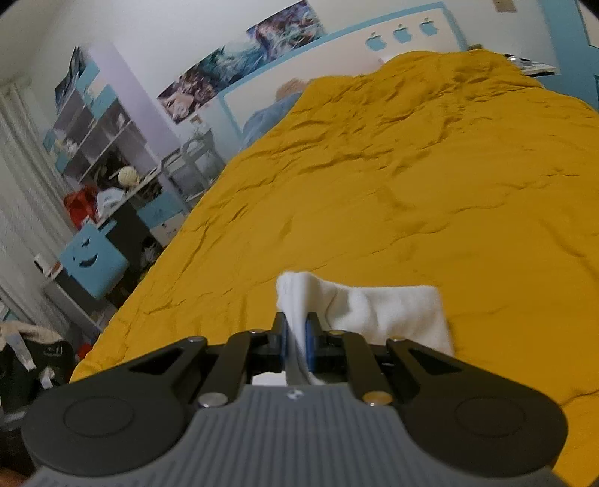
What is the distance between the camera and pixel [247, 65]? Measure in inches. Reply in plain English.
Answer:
Close to 58.3 inches.
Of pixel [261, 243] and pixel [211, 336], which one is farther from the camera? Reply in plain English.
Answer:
It would be pixel [261, 243].
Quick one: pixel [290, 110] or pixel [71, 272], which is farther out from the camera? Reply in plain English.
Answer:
It's pixel [71, 272].
